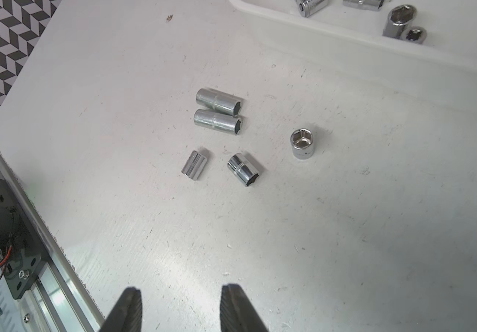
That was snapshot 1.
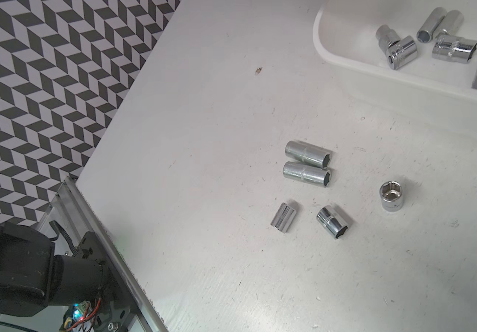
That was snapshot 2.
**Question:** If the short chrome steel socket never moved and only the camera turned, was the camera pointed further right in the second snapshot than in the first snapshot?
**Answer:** no

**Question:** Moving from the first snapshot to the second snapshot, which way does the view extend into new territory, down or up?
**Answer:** up

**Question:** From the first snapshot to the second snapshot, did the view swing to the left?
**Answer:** yes

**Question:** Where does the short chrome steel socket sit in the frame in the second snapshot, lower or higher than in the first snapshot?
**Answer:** lower

